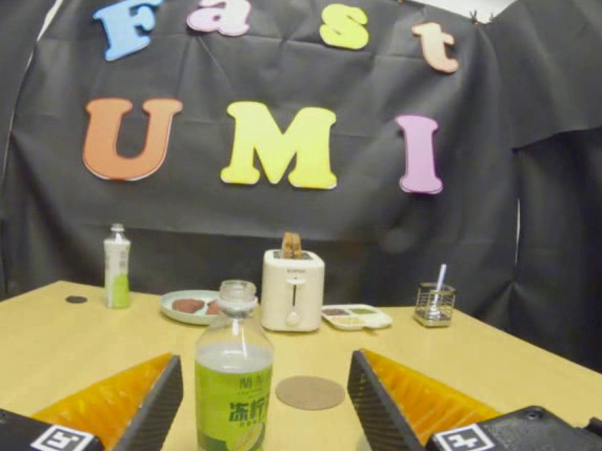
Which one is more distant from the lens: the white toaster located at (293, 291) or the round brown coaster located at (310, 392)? the white toaster
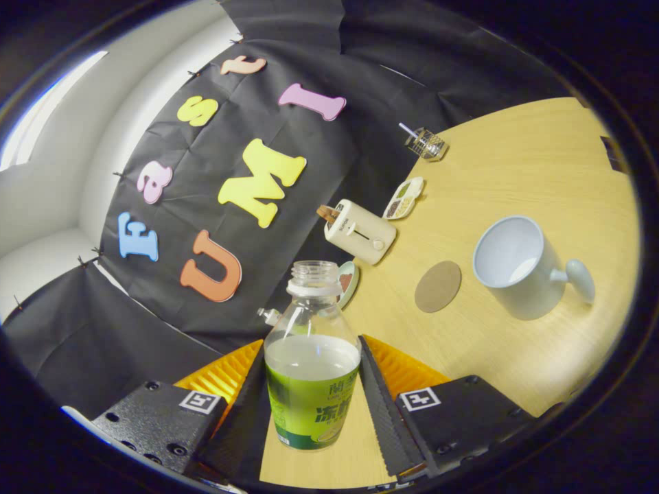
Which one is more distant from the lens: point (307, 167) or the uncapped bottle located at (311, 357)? point (307, 167)
